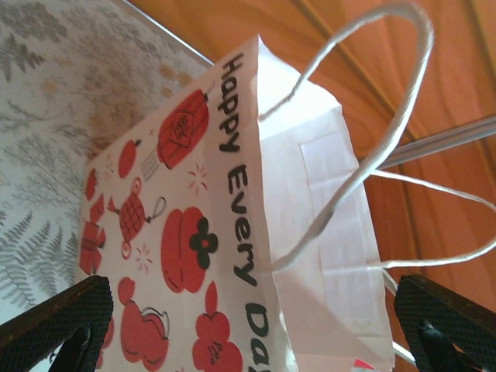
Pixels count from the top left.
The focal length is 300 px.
Query: How far sideways must you move the gripper to be aligned with the paper bag seen at x=178, y=201, in inches?
Result: Left by 1.9 inches
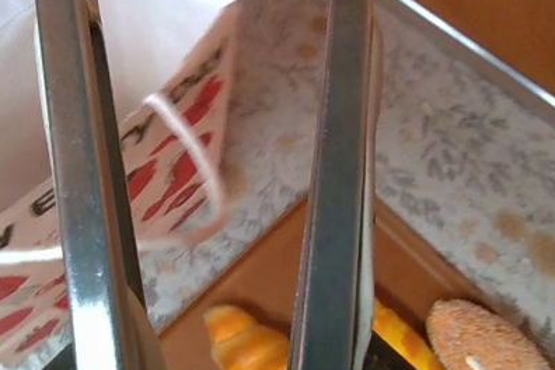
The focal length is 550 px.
Query: How far sideways must you move the gripper to be aligned with the round bun seen at x=492, y=363, in inches?
Result: Right by 7.7 inches
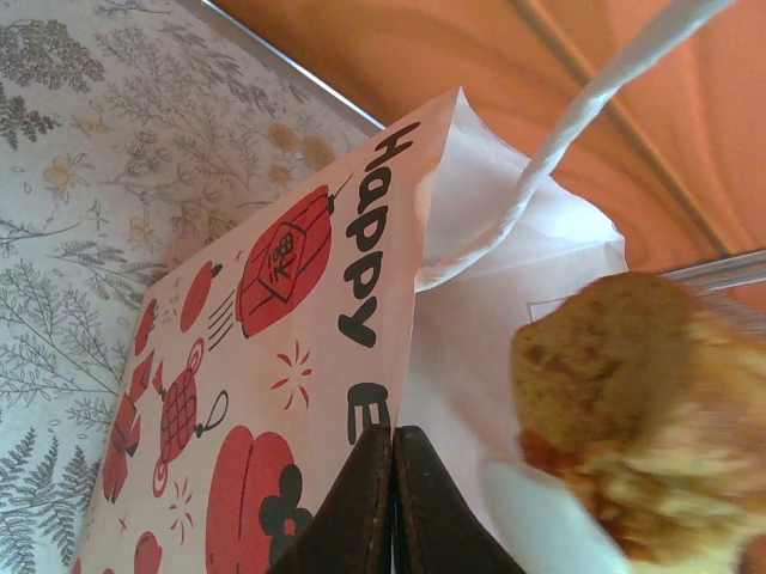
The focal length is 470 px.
Query: How far sideways must you move the gripper to be aligned with the paper bag seen at x=269, y=352, in inches?
Result: Left by 1.5 inches
